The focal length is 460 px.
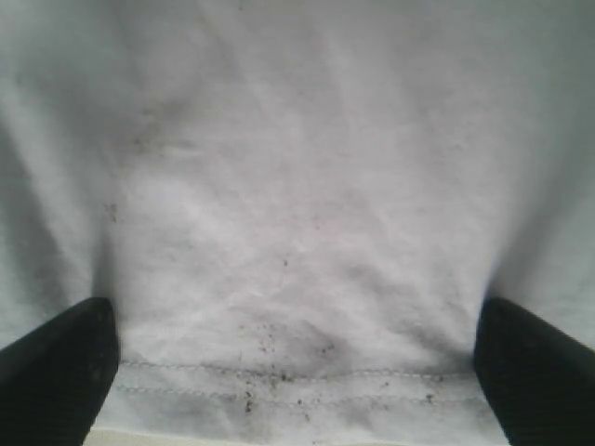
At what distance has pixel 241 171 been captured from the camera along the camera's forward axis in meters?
0.105

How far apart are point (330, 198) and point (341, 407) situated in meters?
0.053

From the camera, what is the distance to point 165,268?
108 millimetres

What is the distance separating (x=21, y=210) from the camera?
10.4 centimetres

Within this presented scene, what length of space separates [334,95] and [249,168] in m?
0.025

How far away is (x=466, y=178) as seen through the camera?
0.101 m

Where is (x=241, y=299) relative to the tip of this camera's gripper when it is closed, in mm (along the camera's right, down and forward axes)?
(-13, -9, -9)

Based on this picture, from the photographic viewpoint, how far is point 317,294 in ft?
0.356

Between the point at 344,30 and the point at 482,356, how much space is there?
0.283 ft

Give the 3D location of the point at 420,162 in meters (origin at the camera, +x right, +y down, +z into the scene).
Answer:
(0.027, -0.010, 0.101)

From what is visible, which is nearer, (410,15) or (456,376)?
(410,15)

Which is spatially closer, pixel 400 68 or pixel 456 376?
pixel 400 68

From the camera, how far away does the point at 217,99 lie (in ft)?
0.334

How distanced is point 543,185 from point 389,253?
3.6 cm

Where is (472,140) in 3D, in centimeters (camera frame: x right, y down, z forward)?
(3.8, -1.4, 9.9)

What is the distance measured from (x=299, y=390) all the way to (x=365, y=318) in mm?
26

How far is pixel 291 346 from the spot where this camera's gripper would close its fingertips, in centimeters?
0.7

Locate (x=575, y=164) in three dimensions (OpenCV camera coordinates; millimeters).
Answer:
(59, -8, 97)

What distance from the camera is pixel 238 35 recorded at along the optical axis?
0.315 feet

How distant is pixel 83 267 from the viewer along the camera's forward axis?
10.9 centimetres

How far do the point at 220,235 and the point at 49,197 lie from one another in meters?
0.039

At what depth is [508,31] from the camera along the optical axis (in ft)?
0.305

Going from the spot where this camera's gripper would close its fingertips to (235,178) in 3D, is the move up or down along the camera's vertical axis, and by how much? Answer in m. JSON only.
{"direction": "up", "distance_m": 0.038}

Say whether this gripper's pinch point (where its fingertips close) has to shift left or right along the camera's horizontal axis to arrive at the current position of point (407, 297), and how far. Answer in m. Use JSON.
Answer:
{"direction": "right", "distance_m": 0.027}
